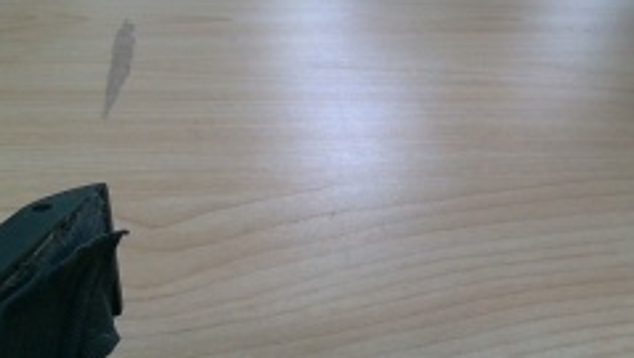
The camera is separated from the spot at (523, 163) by 9 in.
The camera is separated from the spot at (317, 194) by 8 in.
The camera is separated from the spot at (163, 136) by 9 in.
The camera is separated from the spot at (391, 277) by 7 in.
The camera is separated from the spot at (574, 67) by 12 in.
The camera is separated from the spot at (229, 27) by 12 in.
